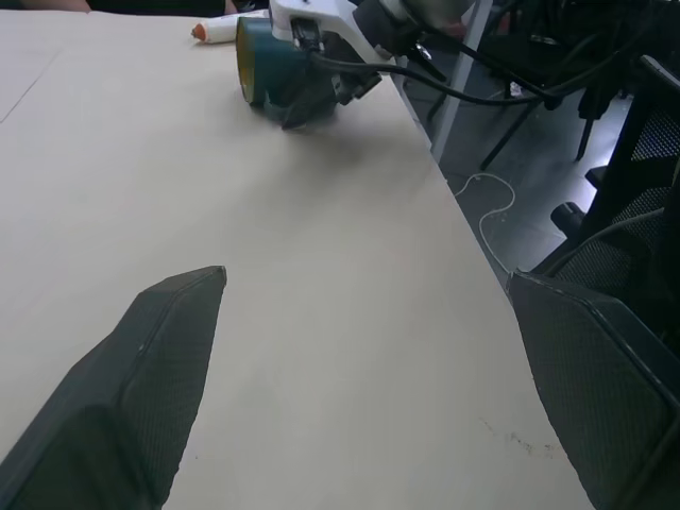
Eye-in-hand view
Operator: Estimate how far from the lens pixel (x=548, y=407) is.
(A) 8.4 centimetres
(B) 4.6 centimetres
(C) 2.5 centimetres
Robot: (A) 8.4 centimetres
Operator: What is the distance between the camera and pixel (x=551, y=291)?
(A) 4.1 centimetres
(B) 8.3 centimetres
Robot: (B) 8.3 centimetres
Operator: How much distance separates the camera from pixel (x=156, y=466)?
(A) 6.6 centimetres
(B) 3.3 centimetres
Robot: (A) 6.6 centimetres
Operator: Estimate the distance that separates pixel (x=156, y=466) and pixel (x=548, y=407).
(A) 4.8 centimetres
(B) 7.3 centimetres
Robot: (B) 7.3 centimetres
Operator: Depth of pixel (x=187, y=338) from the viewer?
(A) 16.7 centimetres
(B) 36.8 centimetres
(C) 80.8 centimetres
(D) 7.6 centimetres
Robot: (D) 7.6 centimetres
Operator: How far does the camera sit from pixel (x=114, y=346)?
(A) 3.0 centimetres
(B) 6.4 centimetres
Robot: (B) 6.4 centimetres
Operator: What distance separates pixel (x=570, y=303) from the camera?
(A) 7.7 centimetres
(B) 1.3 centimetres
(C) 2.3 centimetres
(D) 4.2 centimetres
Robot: (A) 7.7 centimetres
